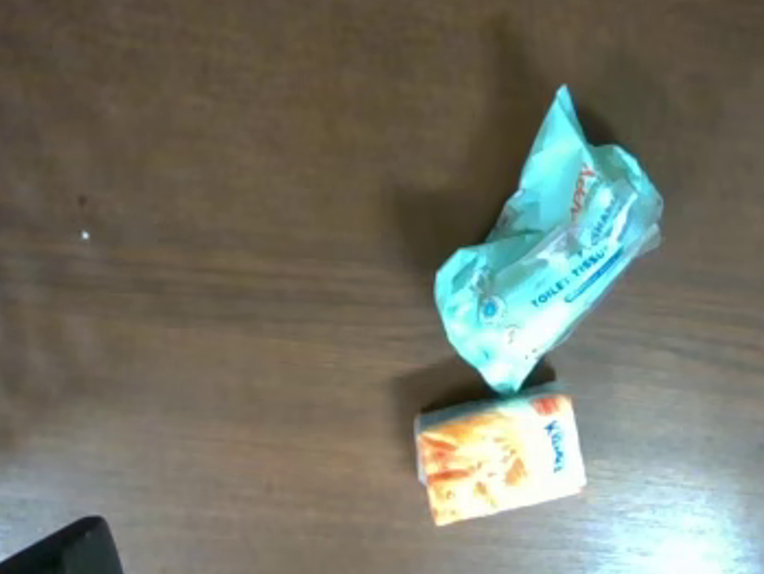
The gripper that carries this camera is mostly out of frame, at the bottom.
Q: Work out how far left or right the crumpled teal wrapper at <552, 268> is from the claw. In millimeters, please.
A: 32 mm to the right
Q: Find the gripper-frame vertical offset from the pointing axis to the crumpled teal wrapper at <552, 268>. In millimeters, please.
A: 44 mm down
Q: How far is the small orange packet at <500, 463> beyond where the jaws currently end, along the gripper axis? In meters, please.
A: roughly 0.195 m
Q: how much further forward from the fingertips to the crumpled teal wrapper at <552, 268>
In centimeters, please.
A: roughly 20.0 cm
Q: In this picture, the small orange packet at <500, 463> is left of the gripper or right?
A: right
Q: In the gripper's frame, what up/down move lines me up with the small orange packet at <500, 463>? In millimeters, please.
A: 141 mm down
